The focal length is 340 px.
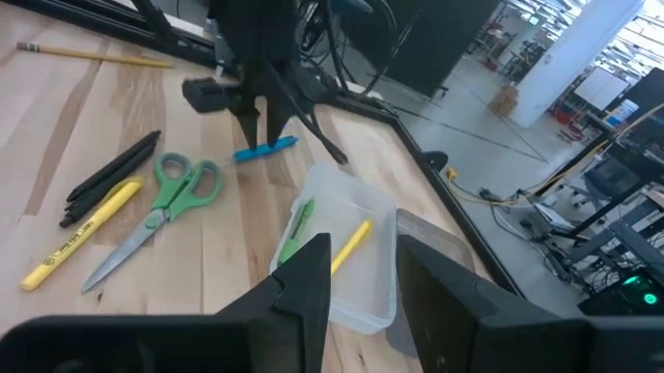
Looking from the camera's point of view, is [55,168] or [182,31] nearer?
[55,168]

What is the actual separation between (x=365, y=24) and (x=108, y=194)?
458.9 centimetres

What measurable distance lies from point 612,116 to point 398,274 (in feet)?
11.48

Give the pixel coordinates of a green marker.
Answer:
[291,247]

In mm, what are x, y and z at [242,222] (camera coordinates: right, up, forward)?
(-104, -38, 383)

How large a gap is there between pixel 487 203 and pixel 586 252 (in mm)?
858

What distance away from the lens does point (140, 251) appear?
0.988 ft

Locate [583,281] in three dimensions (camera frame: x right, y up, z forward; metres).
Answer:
(2.023, -0.750, 2.702)

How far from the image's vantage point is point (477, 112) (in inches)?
201.72

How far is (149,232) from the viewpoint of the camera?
314 millimetres

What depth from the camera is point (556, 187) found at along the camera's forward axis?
3.38 meters

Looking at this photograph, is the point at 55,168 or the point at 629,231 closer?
the point at 55,168

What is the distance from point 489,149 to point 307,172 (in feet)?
13.83

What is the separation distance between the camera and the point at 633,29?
165.35 inches

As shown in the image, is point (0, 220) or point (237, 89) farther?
point (237, 89)

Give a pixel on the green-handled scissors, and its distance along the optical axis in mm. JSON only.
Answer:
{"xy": [171, 202], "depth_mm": 347}

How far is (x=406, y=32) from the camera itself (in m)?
3.88

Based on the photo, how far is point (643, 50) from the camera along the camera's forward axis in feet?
13.70

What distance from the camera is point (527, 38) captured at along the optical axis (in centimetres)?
504.0
